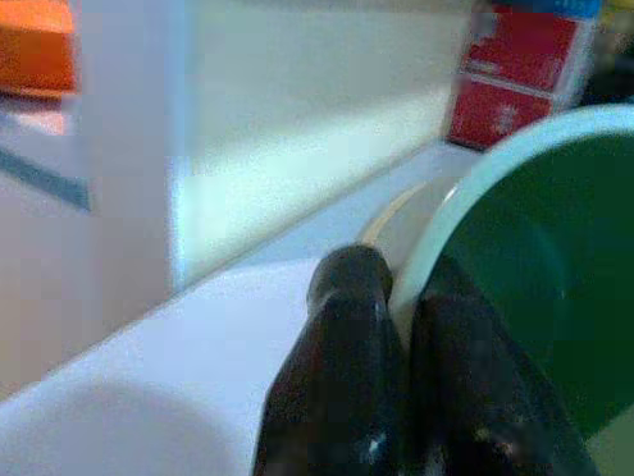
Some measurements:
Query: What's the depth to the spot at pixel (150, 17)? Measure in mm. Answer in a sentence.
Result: From the viewpoint of this photo, the spot at pixel (150, 17) is 251 millimetres away.
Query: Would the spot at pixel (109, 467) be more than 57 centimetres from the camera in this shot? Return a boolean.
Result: false
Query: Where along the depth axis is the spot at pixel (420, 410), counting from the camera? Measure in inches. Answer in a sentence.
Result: The distance between the lens and the spot at pixel (420, 410) is 2.6 inches.
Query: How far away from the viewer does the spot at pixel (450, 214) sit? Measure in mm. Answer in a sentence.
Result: The spot at pixel (450, 214) has a depth from the camera of 75 millimetres.
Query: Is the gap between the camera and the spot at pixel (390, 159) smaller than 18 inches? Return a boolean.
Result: false
